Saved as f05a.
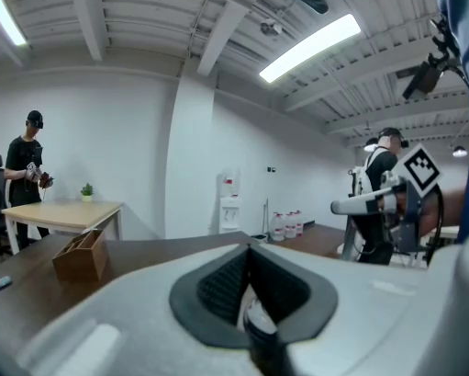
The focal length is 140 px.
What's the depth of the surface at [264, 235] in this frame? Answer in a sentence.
The camera is 7.5 ft from the surface at [264, 235].

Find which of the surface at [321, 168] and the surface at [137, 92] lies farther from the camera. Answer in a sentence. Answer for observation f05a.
The surface at [321, 168] is further.

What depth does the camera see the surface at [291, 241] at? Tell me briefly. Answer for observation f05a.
Maybe 7.9 ft.

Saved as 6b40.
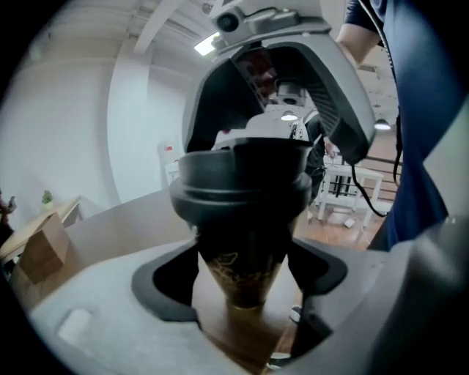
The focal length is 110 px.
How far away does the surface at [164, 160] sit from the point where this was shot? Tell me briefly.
Looks like 5.0 ft.

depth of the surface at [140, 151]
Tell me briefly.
Around 3.7 ft.

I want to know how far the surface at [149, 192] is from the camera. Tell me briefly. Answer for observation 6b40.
Somewhere near 4.4 ft.

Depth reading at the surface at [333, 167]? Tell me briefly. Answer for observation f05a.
Close to 11.6 ft.

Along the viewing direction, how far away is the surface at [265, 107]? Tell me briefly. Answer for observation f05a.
7.4 ft, roughly.

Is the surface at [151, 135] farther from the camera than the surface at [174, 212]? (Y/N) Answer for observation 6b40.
Y

